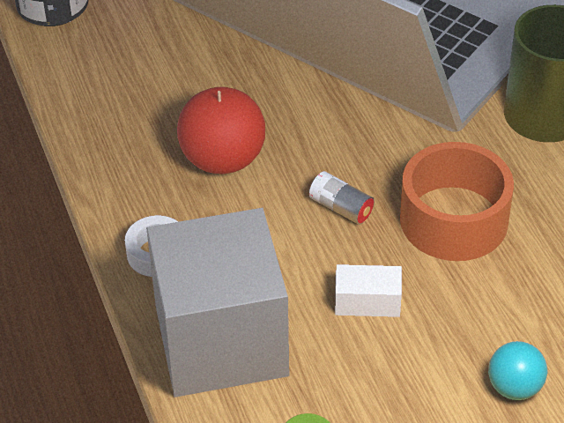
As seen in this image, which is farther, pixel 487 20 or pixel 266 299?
pixel 487 20

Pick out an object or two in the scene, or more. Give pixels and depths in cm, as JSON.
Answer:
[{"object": "box", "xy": [219, 301], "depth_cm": 109.8}, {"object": "battery", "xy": [341, 197], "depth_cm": 126.9}]

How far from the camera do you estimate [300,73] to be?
1.407 metres

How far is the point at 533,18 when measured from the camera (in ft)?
4.341

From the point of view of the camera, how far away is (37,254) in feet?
7.203

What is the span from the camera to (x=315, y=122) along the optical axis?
1363 millimetres

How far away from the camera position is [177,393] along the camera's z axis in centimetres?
115.9

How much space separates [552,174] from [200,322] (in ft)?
1.247

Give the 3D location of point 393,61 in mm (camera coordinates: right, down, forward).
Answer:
(94, -126, 1277)

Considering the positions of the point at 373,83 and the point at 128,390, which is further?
the point at 128,390

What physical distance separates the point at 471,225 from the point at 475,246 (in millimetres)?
28

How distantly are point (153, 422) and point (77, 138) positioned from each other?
313 millimetres

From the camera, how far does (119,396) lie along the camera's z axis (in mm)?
2025

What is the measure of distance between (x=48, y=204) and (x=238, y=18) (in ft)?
3.003

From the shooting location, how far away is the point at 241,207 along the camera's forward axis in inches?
50.98

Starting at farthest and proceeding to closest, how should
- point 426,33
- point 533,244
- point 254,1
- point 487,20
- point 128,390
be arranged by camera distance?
point 128,390 → point 487,20 → point 254,1 → point 533,244 → point 426,33

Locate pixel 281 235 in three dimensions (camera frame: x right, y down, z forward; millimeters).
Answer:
(0, 20, 1273)

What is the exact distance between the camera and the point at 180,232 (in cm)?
114.4
